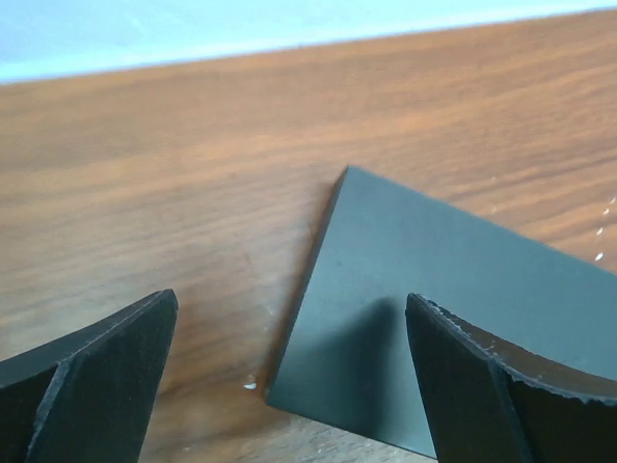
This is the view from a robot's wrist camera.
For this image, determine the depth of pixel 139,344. About 11.6 centimeters.
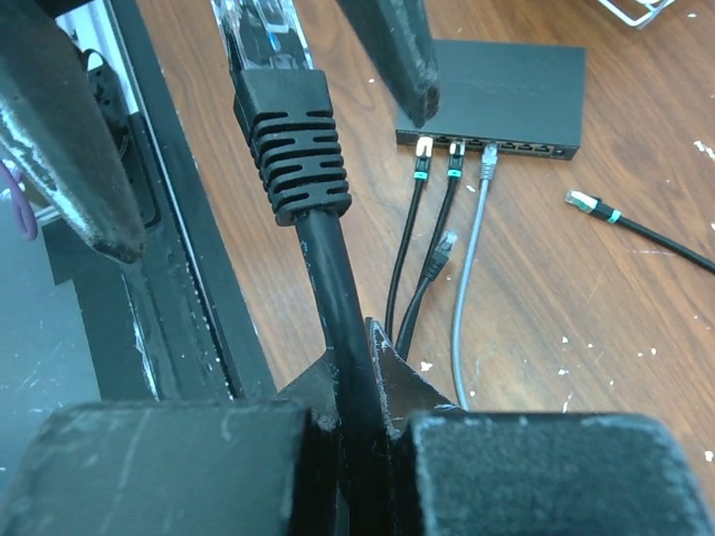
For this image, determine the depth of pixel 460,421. About 3.3 centimeters.
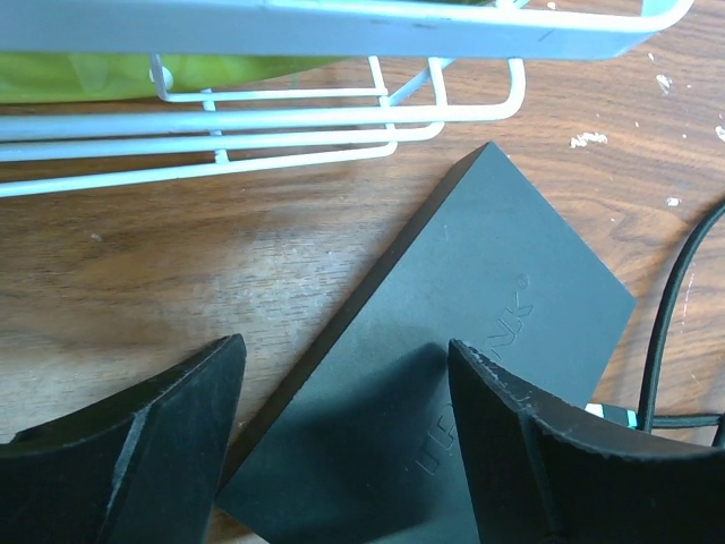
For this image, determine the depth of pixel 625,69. About 25.2 centimeters.
